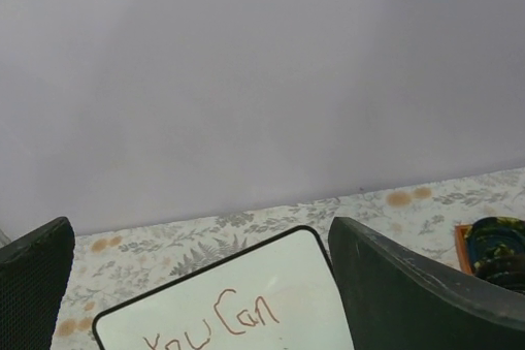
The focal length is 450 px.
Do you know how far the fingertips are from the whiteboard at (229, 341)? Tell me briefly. 42.9 cm.
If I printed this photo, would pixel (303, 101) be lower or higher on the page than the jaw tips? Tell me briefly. In the photo, pixel (303, 101) appears higher than the jaw tips.
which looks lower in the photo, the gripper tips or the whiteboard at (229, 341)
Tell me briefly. The whiteboard at (229, 341) is lower in the photo.
